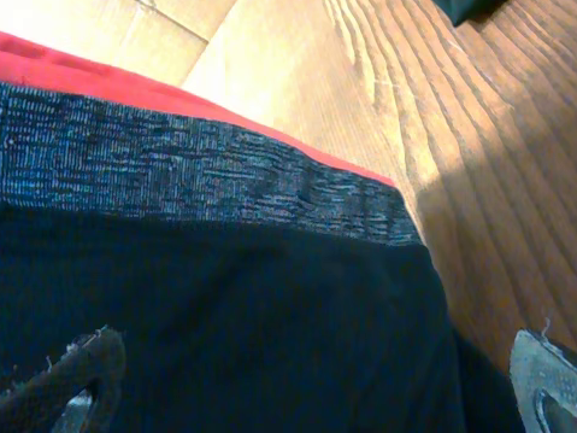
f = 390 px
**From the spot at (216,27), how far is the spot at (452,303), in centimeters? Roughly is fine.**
About 72 centimeters

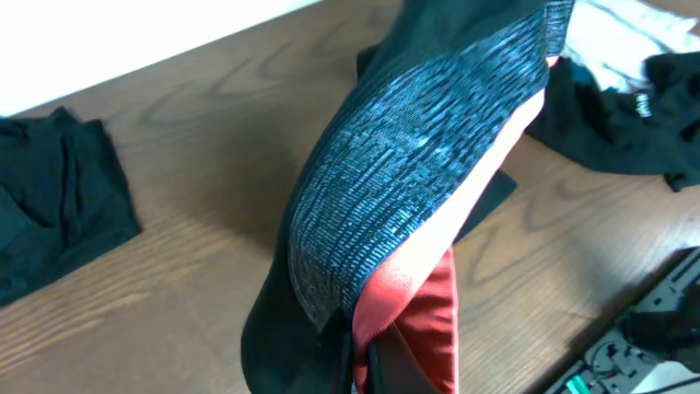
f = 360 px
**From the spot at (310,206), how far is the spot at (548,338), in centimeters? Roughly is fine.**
About 55 centimeters

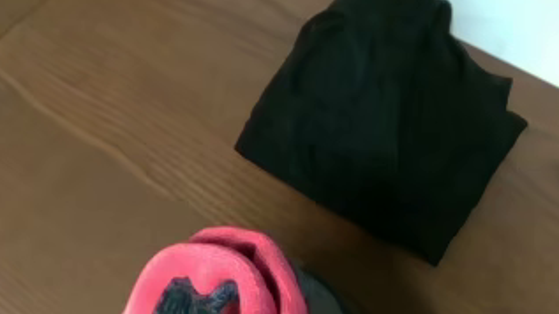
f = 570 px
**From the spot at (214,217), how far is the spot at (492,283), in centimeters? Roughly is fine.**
About 27 centimeters

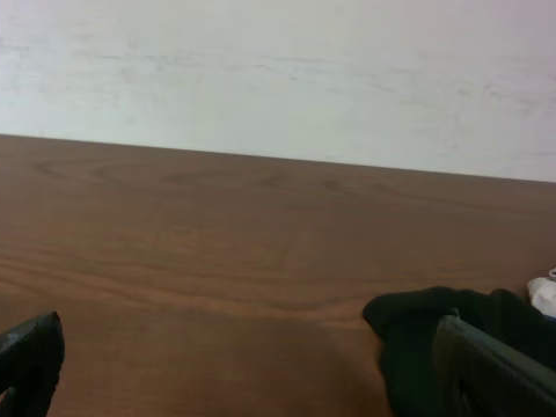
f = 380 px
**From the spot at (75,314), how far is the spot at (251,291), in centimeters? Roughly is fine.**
About 15 centimeters

